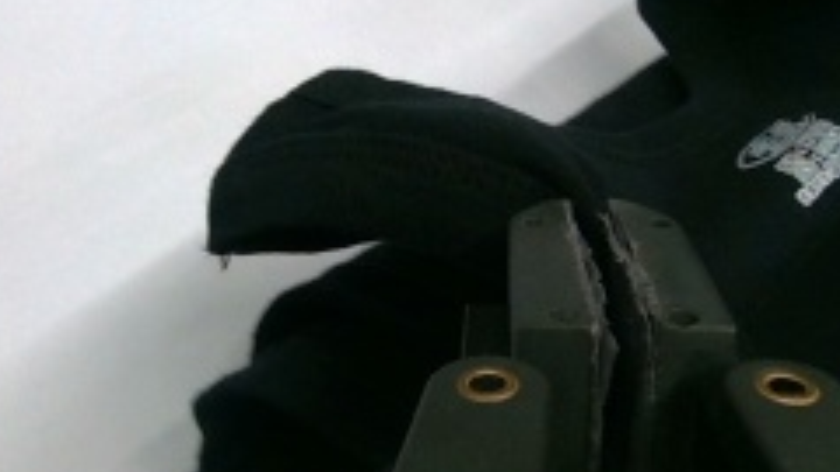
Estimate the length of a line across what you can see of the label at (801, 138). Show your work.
Real span ≈ 1.8 cm
Opposite edges: (782, 119), (839, 176)
Span in pixels = √((839 − 782)² + (176 − 119)²) = 81 px
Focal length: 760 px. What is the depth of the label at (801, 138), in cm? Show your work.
Distance = focal length × real span ÷ span in pixels = 760 × 1.8 ÷ 81 = 16.9 cm
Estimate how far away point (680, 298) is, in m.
0.086
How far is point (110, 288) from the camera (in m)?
0.194
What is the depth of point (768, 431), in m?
0.066
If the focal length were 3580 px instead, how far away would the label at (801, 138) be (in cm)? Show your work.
Distance = focal length × real span ÷ span in pixels = 3580 × 1.8 ÷ 81 = 79.6 cm
